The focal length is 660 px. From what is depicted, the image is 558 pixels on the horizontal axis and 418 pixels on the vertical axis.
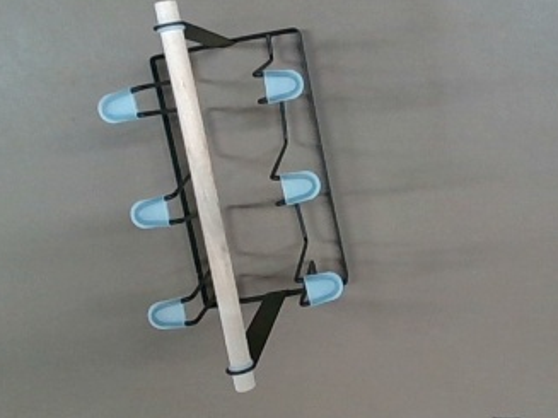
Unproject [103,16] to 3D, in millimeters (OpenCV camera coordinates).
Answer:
(-151, -167, 579)

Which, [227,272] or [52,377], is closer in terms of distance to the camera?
[227,272]

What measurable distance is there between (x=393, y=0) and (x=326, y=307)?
0.907 feet

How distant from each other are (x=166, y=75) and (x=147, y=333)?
237 mm

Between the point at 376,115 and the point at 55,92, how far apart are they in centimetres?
28.3

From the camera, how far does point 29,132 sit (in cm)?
60.7

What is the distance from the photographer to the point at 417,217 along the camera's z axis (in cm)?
57.8

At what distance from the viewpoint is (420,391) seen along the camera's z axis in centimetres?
60.7

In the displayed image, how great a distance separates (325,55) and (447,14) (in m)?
0.109

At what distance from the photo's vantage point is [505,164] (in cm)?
55.9

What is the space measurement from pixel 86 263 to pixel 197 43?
0.737 feet

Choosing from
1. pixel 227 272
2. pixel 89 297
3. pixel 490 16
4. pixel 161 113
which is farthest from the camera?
pixel 89 297

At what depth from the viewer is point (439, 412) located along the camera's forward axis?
23.96 inches

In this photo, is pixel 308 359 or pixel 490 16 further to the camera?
pixel 308 359

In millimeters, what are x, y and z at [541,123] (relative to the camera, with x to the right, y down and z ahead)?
(226, -73, 549)

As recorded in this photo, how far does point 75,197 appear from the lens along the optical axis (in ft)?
2.011

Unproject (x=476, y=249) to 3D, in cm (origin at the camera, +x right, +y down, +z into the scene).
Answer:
(17.6, 3.6, 57.6)

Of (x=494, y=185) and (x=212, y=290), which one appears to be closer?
(x=494, y=185)

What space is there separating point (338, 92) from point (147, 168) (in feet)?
0.598

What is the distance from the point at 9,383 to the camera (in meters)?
0.655

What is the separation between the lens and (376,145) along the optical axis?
57.0 centimetres

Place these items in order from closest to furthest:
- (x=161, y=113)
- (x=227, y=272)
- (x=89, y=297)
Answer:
1. (x=227, y=272)
2. (x=161, y=113)
3. (x=89, y=297)

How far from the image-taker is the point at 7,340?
2.124 feet
